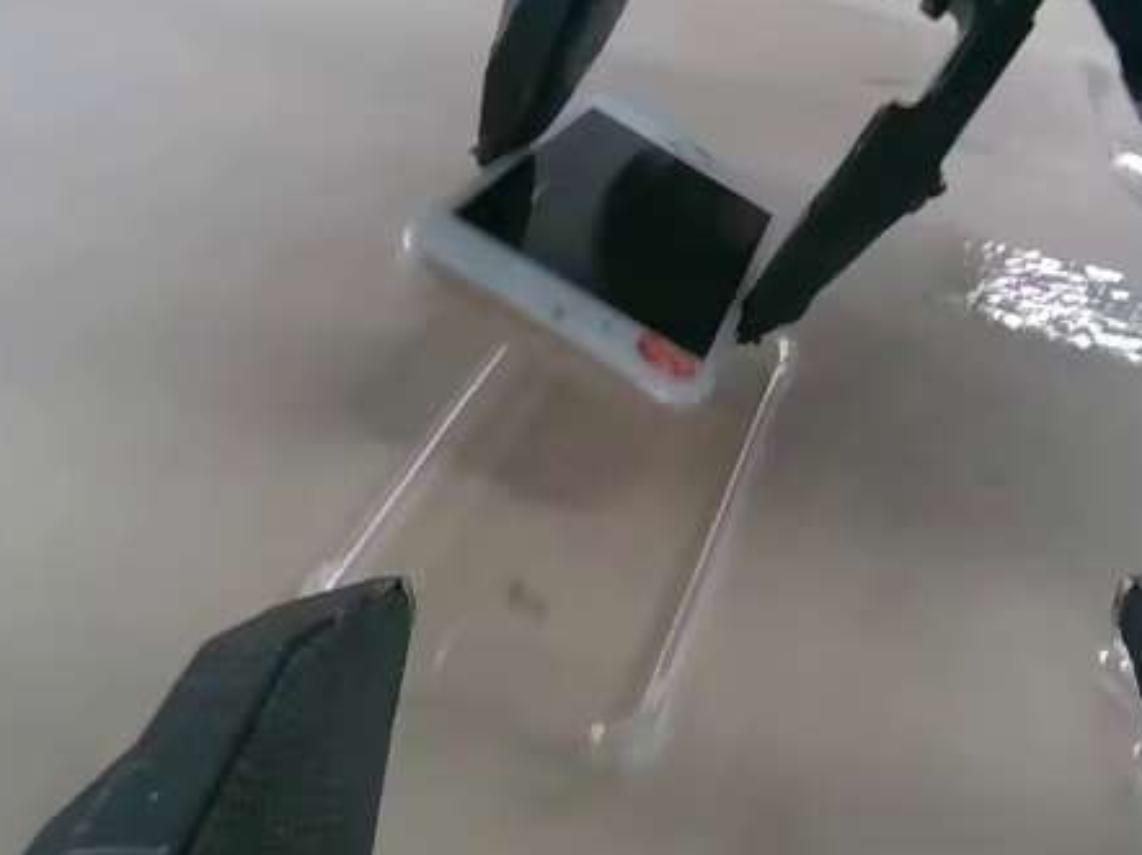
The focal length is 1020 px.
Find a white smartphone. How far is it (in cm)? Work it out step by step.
Position in the image: (603, 269)
Edges: (494, 166), (737, 308)
Size in the image = sqrt((737 - 494)^2 + (308 - 166)^2) = 281 px
True size: about 5.5 cm
Depth = focal length * true size / size in the image = 1020 * 5.5 / 281 = 20.0 cm
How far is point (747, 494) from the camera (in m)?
0.205
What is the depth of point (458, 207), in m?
0.184
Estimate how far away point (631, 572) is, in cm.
18.6
